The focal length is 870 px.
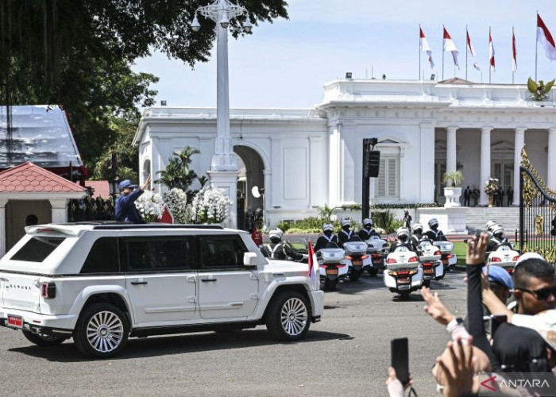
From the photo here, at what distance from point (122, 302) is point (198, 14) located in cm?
1463

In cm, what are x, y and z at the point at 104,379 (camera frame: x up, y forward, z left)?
(-202, 975, 194)

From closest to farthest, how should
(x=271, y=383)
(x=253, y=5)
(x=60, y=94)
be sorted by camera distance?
(x=271, y=383), (x=60, y=94), (x=253, y=5)

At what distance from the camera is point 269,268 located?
1257 cm

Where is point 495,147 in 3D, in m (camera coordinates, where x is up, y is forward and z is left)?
(3.33, 56.88, -14.13)

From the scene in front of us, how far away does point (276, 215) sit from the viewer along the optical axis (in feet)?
159

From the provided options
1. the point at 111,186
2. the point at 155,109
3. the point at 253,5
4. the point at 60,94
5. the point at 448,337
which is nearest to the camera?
the point at 448,337

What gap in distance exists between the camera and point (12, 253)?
11.7 m

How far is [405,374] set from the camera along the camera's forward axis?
4.55 m

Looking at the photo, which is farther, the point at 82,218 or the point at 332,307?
the point at 82,218

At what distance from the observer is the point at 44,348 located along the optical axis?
39.0ft

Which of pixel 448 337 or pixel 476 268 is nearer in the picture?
pixel 476 268

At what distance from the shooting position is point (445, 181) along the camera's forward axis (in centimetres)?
4891

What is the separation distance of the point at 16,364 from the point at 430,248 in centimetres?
1218

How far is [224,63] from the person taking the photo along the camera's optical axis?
1024 inches

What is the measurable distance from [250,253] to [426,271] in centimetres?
903

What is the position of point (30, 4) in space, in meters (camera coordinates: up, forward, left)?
(2.52, 11.34, 3.21)

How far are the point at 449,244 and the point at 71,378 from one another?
14.9m

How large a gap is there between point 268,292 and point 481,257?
7615 millimetres

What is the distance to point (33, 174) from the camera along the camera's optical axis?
851 inches

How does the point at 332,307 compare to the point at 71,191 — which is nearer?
the point at 332,307

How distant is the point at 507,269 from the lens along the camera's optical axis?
60.7 ft

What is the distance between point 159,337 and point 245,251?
6.71ft
